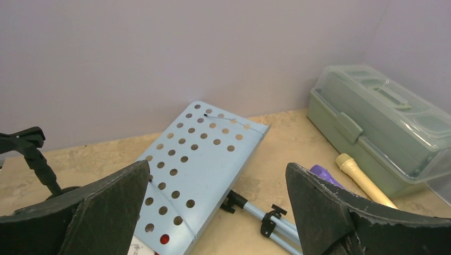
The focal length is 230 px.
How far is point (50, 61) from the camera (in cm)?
50.4
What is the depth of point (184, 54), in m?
0.613
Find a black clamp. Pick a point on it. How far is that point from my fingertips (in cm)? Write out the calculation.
Where the fingertips would meet: pixel (217, 166), depth ≈ 14.8 cm
Black clamp: pixel (268, 224), depth ≈ 49.8 cm
Ahead = object depth − fingertip depth = 49.8 − 14.8 = 35.0 cm
Right of the fingertips ≈ 9.4 cm
Down from the fingertips ≈ 18.5 cm
Straight-line distance = √(ahead² + right² + down²) = √(35.0² + 9.4² + 18.5²) = 40.7 cm
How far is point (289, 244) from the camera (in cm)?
50.8
